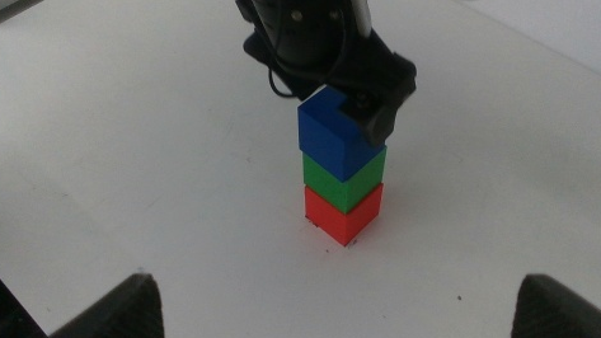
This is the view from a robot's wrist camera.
estimated depth of point x=26, y=200: 56.6 cm.
point x=351, y=122 depth value: 41.3 cm.
point x=141, y=247 camera depth: 53.2 cm.
point x=496, y=329 depth value: 47.8 cm.
depth to point x=427, y=169: 57.5 cm.
which farther point x=350, y=106 or point x=259, y=244: Point x=259, y=244.
